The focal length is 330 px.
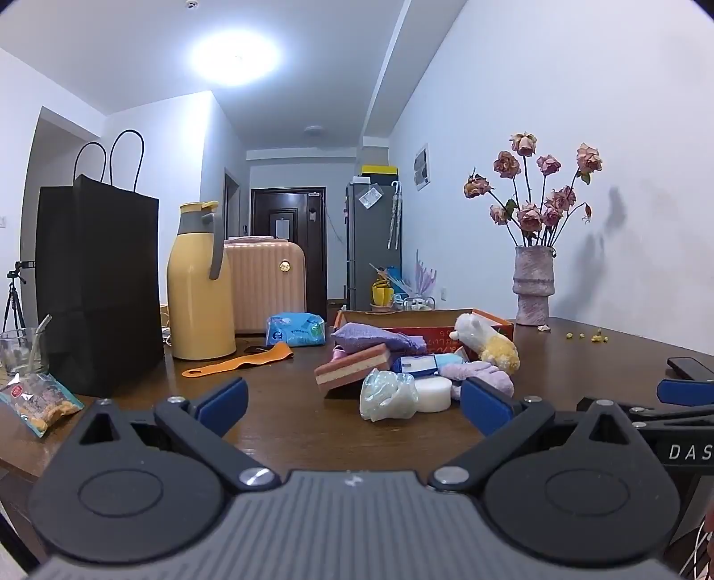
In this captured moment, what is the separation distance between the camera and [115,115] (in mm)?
2551

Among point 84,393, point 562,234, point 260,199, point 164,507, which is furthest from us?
point 260,199

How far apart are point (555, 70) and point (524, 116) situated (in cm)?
29.0

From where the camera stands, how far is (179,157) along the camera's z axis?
8.847 feet

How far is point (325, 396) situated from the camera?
1.476ft

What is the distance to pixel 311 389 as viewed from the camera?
476mm

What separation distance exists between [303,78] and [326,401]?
128.08 inches

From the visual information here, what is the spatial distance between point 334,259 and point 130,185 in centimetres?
320.9

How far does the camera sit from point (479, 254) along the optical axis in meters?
1.743

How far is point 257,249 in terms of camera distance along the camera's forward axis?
0.804m

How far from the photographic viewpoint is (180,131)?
2673 mm

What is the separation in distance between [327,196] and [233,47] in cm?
312.5

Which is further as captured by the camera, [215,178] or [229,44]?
[215,178]

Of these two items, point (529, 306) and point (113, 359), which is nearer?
point (113, 359)

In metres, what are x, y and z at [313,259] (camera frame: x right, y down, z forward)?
(-0.659, -0.594, 5.151)

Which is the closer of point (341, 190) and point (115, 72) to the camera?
point (115, 72)

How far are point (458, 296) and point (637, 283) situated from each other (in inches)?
54.54

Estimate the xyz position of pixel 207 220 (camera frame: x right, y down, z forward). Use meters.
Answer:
(-0.286, -0.149, 0.589)

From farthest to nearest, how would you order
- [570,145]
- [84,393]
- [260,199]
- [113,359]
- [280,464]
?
[260,199] > [570,145] > [113,359] > [84,393] > [280,464]

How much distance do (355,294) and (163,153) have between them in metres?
2.491

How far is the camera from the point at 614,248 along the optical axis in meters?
0.767

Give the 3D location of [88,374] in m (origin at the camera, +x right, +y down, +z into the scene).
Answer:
(-0.391, 0.112, 0.361)

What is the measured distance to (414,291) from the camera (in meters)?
3.025
